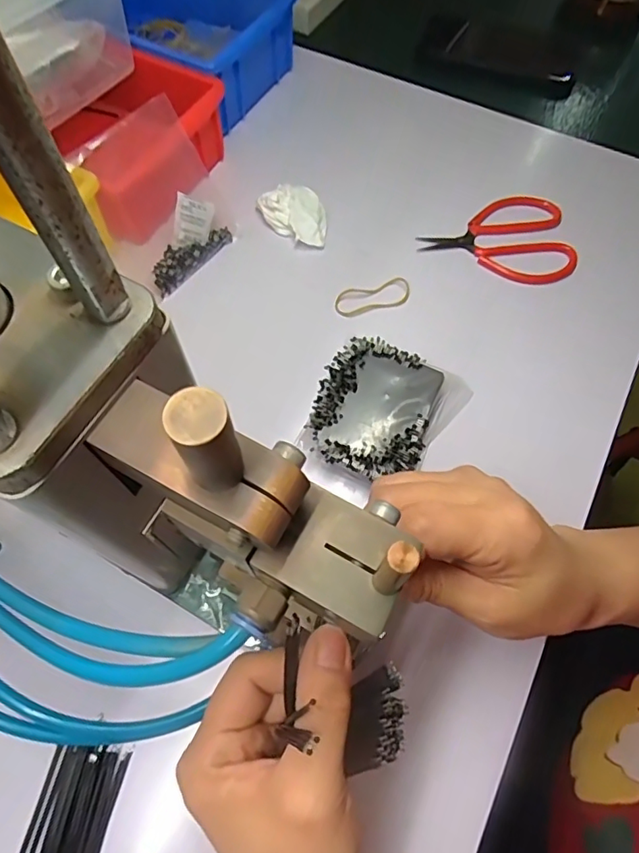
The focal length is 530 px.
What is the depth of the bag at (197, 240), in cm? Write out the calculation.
Edge pixels: (195, 199), (162, 299)
True span across the line of sight: about 7.6 cm
Span in pixels = sqrt((195 - 162)^2 + (299 - 199)^2) = 105 px
Distance = focal length * true span / span in pixels = 530 * 7.6 / 105 = 38.4 cm
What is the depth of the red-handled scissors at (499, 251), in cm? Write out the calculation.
Edge pixels: (418, 237), (556, 283)
True span across the line of sight: about 11.1 cm
Span in pixels = sqrt((556 - 418)^2 + (283 - 237)^2) = 145 px
Distance = focal length * true span / span in pixels = 530 * 11.1 / 145 = 40.6 cm
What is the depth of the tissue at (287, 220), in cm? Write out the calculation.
Edge pixels: (257, 208), (324, 208)
True span across the line of sight: about 5.2 cm
Span in pixels = 324 - 257 = 67 px
Distance = focal length * true span / span in pixels = 530 * 5.2 / 67 = 41.1 cm
